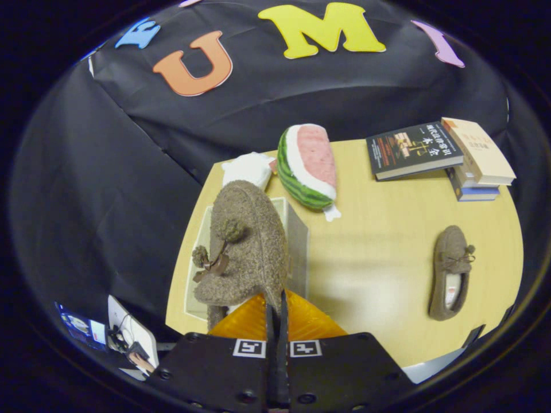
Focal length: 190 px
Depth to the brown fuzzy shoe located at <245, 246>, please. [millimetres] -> ~139 millimetres
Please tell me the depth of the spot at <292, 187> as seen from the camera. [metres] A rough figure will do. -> ~0.43 metres
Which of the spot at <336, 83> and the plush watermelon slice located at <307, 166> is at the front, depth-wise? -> the plush watermelon slice located at <307, 166>
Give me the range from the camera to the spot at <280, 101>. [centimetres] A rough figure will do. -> ~59 centimetres
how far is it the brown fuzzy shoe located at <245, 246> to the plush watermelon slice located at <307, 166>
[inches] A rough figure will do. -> ~12 inches
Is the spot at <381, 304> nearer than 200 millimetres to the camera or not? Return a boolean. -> false
